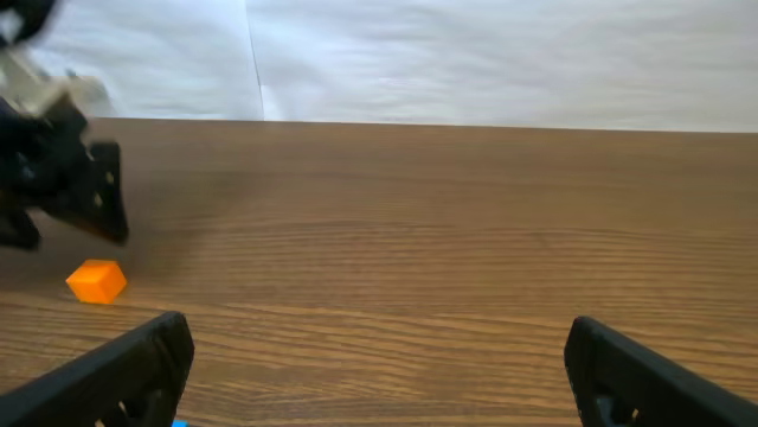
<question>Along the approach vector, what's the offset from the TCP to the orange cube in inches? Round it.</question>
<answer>Approx. 7in.</answer>
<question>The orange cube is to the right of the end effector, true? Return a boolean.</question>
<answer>false</answer>
